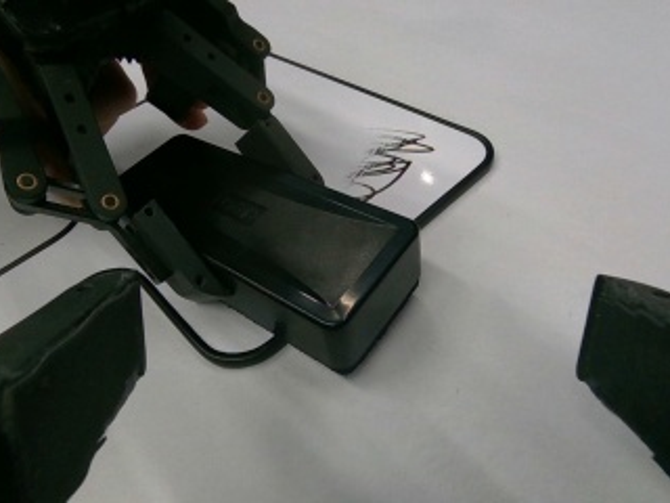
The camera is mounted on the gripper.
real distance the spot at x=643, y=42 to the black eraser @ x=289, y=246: 25.5 centimeters.
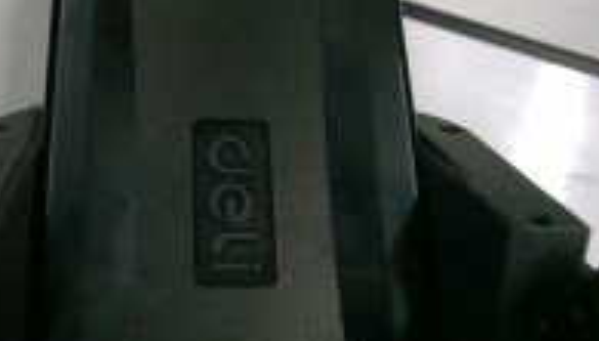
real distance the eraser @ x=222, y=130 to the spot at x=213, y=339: 2.4 centimeters.
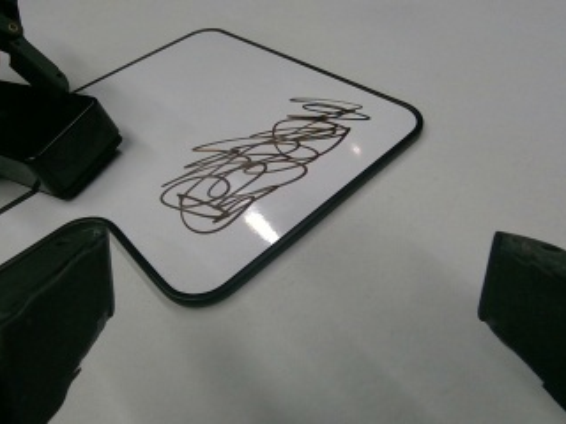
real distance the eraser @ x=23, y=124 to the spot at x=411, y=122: 20.1 centimeters.
